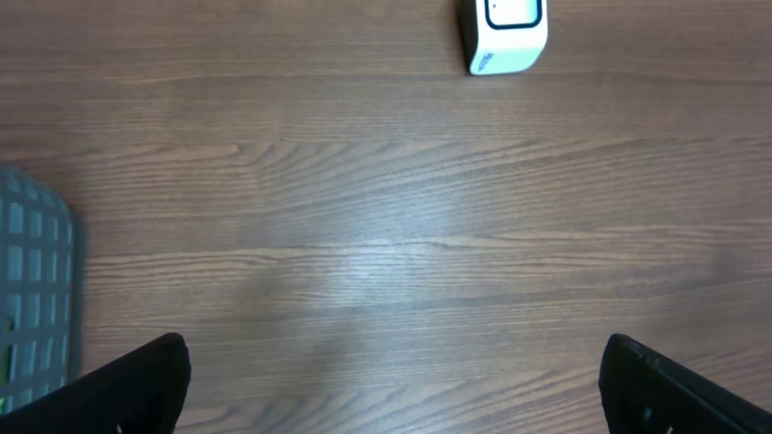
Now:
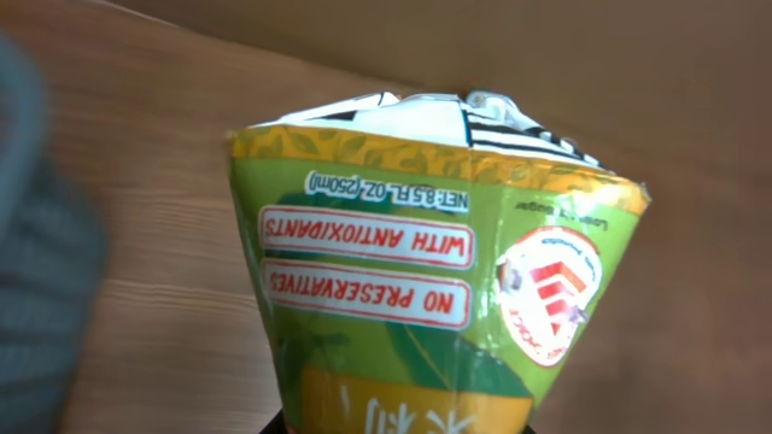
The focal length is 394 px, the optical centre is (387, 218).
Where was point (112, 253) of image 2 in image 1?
[94, 230]
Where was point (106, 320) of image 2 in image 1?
[107, 302]
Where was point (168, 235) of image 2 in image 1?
[149, 199]
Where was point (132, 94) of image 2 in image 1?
[67, 44]
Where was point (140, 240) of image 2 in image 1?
[120, 210]
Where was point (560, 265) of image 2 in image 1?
moved
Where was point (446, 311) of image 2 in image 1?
moved
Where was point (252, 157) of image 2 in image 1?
moved
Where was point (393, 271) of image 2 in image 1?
moved
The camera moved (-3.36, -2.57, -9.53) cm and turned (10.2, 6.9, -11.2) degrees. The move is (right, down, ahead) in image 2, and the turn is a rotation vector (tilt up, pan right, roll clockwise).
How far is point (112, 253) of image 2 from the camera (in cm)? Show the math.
In image 1: (94, 230)
Lens distortion: small
With the camera's turn undone = (94, 230) rotated by (-10.2, -6.9, 11.2) degrees = (6, 236)
Parallax in x = 6 - 112 = -106 px
Pixels from centre = 6 - 387 = -381 px
Depth = (focal length * move right - pixels from centre * move ahead) / parallax = (394 * (-3.36) - (-381) * (-9.53)) / (-106) = (-1323.84 - 3630.93) / (-106) = -4954.77 / (-106) = 46.7 cm
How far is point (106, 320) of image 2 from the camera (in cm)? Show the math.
In image 1: (107, 302)
Lens distortion: small
With the camera's turn undone = (107, 302) rotated by (-10.2, -6.9, 11.2) degrees = (-8, 321)
Parallax in x = -8 - 106 = -114 px
Pixels from centre = -8 - 387 = -395 px
Depth = (focal length * move right - pixels from centre * move ahead) / parallax = (394 * (-3.36) - (-395) * (-9.53)) / (-114) = (-1323.84 - 3764.35) / (-114) = -5088.19 / (-114) = 44.6 cm
